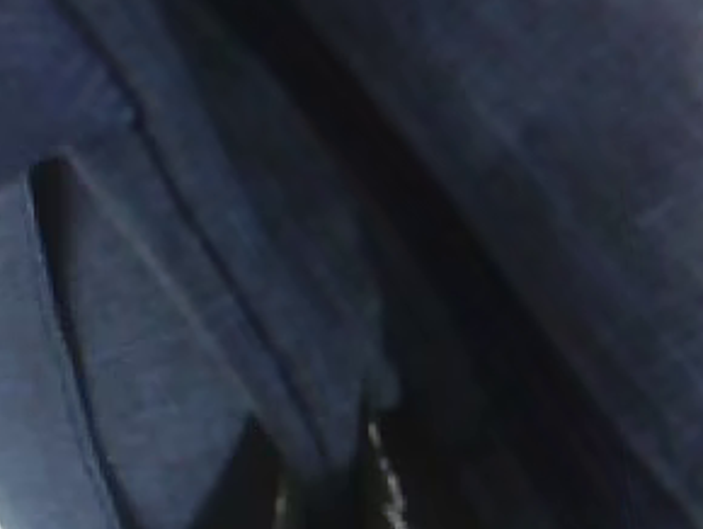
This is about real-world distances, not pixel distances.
Query: I'd like to know the distance between the point at (x=423, y=382) and the point at (x=459, y=525).
Result: 2.2 centimeters.
Query: need distance the point at (x=667, y=122) to the point at (x=694, y=408)
Result: 2.4 centimeters.
Query: What's the camera depth reading for the point at (x=694, y=408)?
Result: 10.4 centimeters.
Query: Tell me how far into the scene the point at (x=466, y=442) sits, measured from the camera.
Result: 11.5 centimeters.
Query: Quick one: depth of the point at (x=638, y=302)?
Result: 10.4 centimeters.
Query: Camera-wise, the point at (x=423, y=382) or the point at (x=459, y=525), which is closer?
Result: The point at (x=459, y=525).
